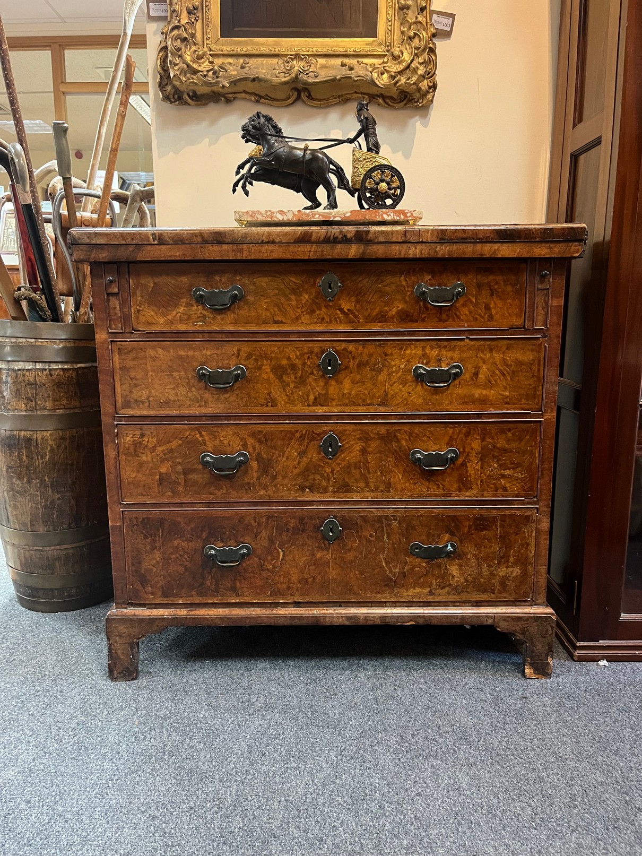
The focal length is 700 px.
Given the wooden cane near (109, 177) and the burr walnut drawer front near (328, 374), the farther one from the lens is the wooden cane.
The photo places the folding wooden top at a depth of 1.04 meters.
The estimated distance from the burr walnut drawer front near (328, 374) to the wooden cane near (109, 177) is 0.62 meters.
